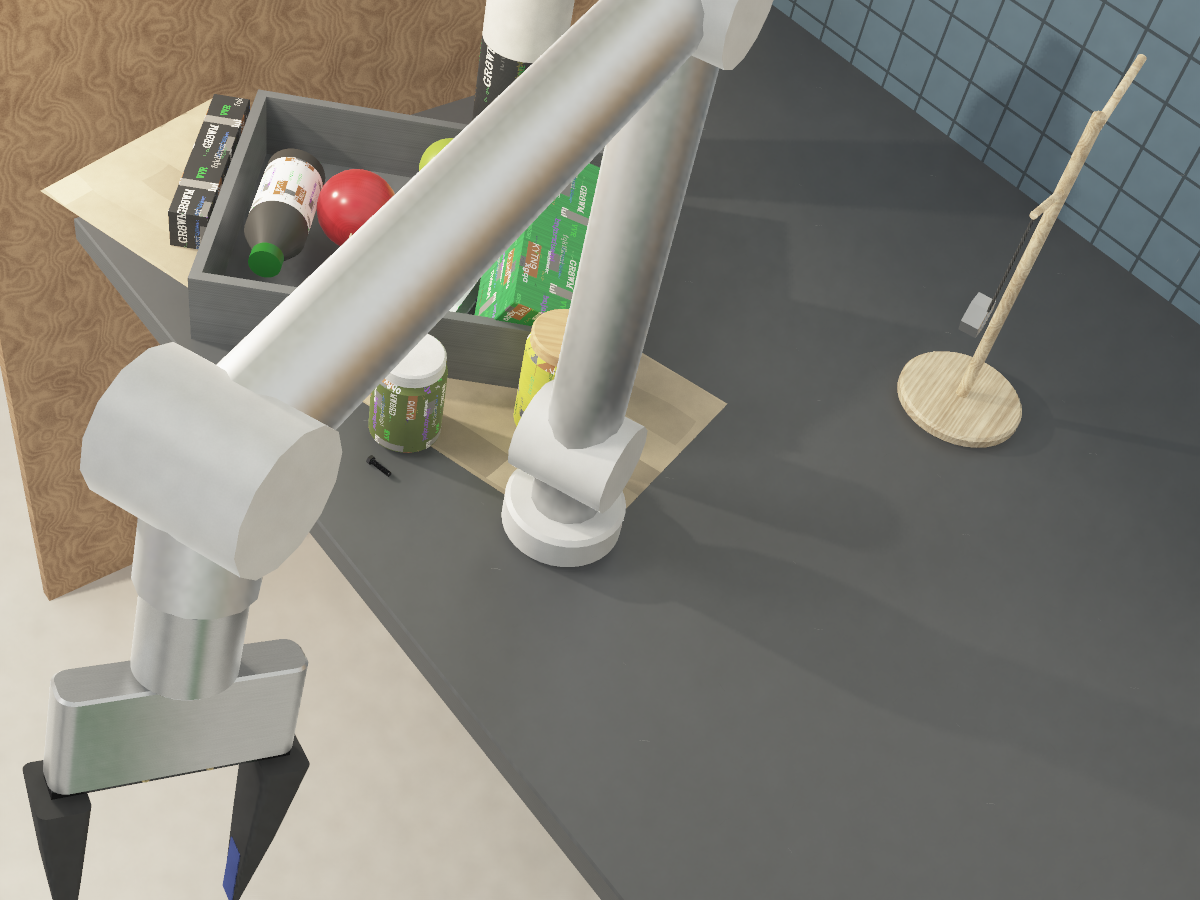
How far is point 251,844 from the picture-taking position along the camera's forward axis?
0.813m

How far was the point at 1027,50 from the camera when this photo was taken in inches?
65.31

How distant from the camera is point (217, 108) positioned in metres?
1.519

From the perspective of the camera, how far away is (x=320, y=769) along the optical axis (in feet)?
6.954

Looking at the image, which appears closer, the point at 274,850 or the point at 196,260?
the point at 196,260

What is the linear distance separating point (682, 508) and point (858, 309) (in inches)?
14.39

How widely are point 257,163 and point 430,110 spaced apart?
0.238 m

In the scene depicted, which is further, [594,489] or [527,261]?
[527,261]

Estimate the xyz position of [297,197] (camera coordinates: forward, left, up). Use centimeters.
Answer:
(136.1, 28.3, 23.6)

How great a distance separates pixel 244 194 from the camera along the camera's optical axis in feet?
4.774

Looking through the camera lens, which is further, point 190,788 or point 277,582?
point 277,582

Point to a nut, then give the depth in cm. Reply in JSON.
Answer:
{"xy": [976, 315], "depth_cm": 126.6}

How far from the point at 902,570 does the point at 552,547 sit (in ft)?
1.062

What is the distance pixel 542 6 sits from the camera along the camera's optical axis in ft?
4.681

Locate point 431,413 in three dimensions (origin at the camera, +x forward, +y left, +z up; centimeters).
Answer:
(126.8, 14.7, 3.2)

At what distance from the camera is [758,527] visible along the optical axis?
4.298 feet

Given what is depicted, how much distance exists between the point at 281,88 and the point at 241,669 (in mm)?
1264

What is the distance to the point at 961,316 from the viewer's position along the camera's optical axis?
5.122ft

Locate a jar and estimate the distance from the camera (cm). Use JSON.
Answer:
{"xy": [411, 400], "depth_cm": 124.3}
